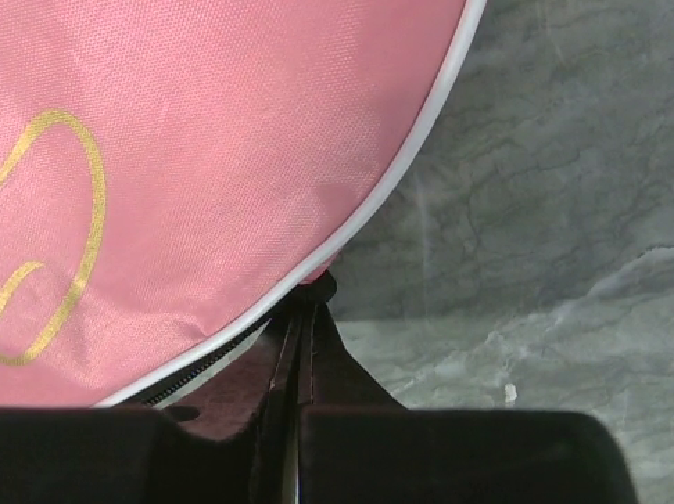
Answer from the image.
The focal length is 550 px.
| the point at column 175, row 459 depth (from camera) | 4 cm |
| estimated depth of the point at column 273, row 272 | 13 cm |
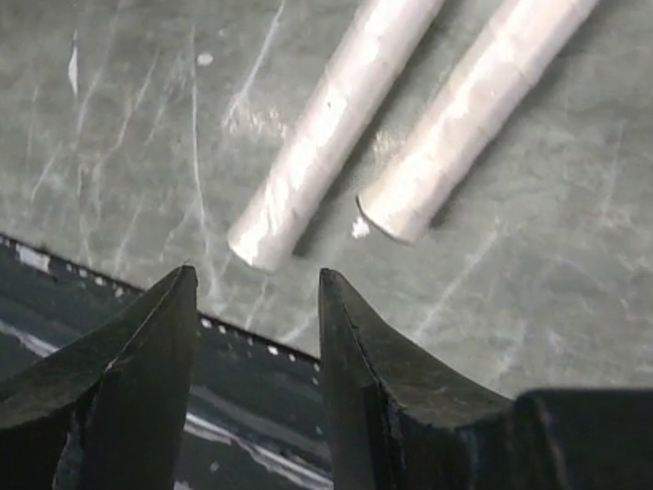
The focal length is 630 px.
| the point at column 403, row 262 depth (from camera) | 28 cm |
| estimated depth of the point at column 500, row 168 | 25 cm |
